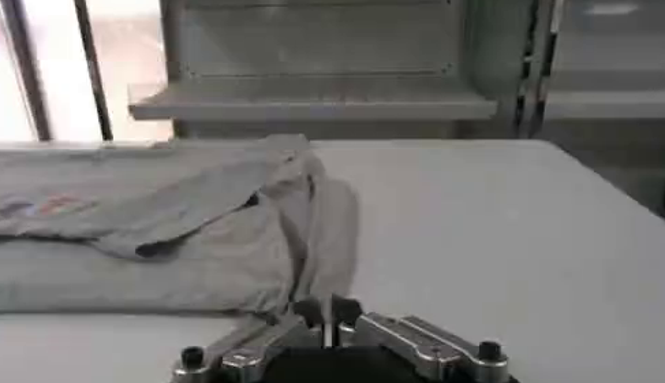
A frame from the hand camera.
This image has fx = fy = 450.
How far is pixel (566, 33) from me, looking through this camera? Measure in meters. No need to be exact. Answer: 1.36
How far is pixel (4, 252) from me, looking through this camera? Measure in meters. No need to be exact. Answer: 0.33
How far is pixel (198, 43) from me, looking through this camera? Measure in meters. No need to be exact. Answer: 1.42
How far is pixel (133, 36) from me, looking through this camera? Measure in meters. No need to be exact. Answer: 1.62
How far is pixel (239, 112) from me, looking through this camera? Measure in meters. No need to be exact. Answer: 1.11
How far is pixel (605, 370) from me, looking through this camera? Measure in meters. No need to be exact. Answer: 0.22
